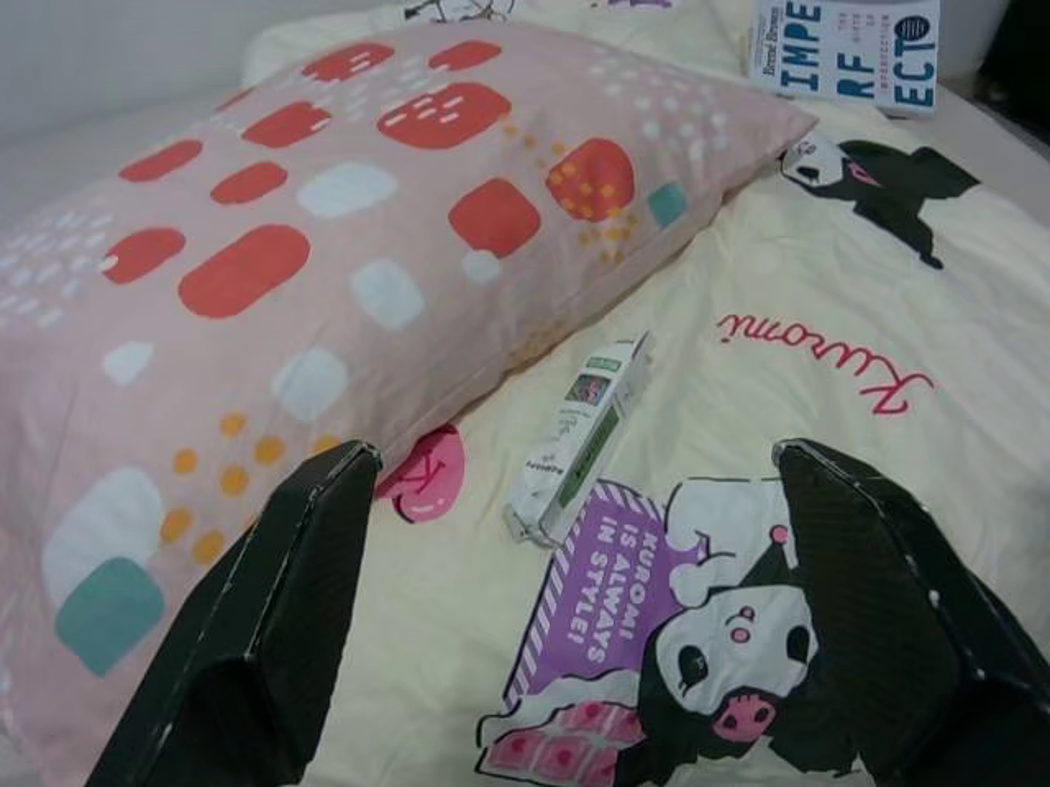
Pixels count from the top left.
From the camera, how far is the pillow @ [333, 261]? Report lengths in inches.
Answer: 15.5
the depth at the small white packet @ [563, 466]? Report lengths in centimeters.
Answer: 39.6
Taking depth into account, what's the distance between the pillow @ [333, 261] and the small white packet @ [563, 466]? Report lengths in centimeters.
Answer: 18.2
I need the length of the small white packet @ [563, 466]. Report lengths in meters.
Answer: 0.151
